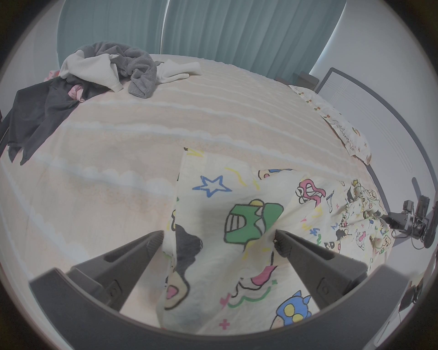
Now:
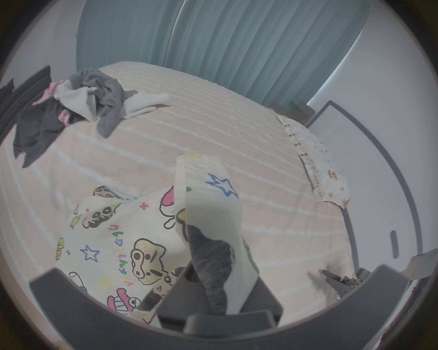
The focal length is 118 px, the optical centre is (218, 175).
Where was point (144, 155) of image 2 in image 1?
[212, 107]
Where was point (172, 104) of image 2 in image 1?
[202, 74]
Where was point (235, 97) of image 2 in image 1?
[246, 72]
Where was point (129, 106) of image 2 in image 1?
[162, 71]
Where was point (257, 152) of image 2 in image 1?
[296, 112]
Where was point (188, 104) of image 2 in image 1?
[215, 74]
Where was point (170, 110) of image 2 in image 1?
[203, 77]
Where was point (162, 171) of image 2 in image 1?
[243, 121]
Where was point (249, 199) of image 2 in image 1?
[317, 148]
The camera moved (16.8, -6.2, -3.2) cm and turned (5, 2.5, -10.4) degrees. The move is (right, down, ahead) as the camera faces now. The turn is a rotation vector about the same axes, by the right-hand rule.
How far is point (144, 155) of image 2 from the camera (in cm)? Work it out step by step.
Match in image 1: (212, 107)
Lens distortion: too large to triangulate
Depth ≈ 24.1 cm
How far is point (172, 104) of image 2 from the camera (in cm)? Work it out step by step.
Match in image 1: (202, 74)
Lens distortion: too large to triangulate
Depth ≈ 40.5 cm
